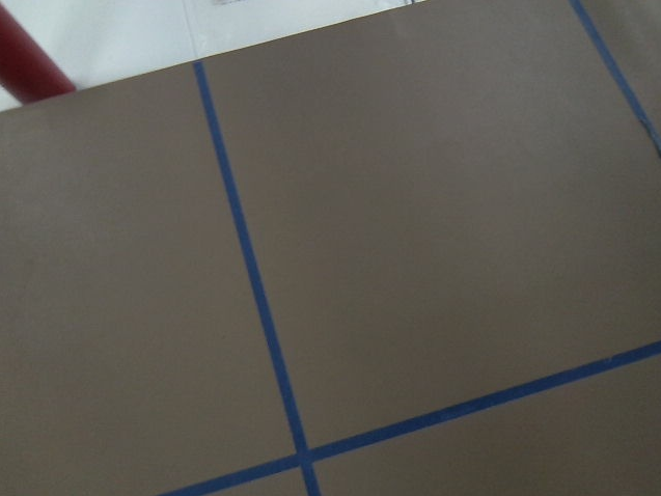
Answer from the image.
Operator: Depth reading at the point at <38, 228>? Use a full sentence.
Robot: The distance from the camera to the point at <38, 228> is 442 millimeters.
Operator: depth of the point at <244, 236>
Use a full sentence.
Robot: The estimated depth of the point at <244, 236> from the camera is 437 millimeters.
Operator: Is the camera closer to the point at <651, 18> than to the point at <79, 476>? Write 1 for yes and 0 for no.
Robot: 0
